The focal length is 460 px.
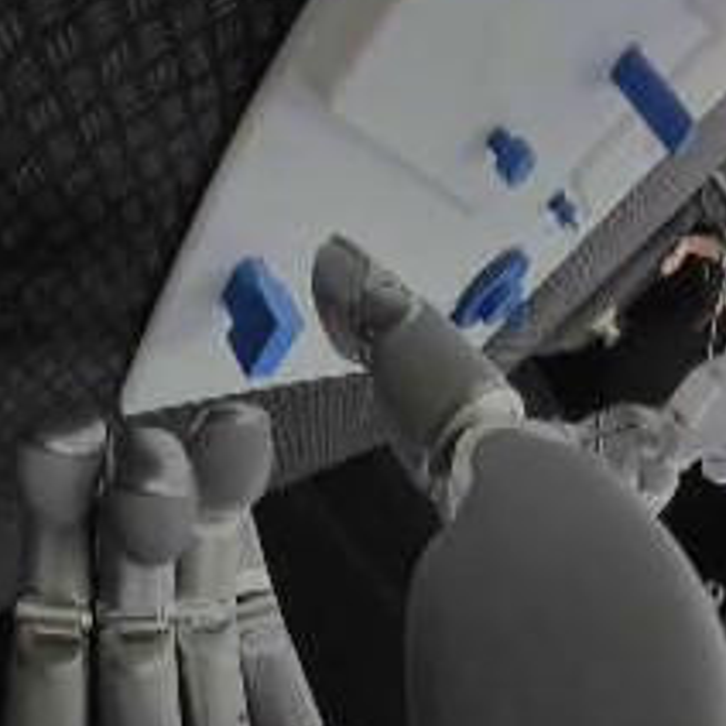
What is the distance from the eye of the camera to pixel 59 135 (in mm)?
82

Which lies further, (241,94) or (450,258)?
(450,258)

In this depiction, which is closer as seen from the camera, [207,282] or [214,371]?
[207,282]

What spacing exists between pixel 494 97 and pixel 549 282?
370mm

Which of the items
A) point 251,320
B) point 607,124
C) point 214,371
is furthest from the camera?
point 607,124

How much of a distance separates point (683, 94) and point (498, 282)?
166mm

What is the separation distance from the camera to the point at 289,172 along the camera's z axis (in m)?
0.13

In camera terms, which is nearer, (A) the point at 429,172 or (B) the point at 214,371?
(A) the point at 429,172

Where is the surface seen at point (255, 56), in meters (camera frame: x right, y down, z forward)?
(-0.024, -0.059, 0.103)

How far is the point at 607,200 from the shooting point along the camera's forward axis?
356mm

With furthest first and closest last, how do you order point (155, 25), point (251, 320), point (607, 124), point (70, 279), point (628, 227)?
1. point (628, 227)
2. point (607, 124)
3. point (251, 320)
4. point (70, 279)
5. point (155, 25)

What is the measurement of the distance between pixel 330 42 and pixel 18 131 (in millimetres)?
67

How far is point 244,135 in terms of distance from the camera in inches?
4.42

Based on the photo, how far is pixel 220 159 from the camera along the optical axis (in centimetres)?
11.8

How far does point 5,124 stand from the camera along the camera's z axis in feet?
0.23

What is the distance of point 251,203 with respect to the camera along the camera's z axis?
0.420 ft

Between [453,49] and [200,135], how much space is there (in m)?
0.07

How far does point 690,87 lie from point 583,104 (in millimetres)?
168

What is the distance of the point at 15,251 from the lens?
9.0cm

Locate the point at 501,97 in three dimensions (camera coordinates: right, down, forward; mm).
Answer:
(43, -69, 139)

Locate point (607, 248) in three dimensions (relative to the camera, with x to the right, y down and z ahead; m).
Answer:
(0.304, -0.126, 0.542)

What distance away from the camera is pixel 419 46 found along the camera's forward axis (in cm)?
10.4
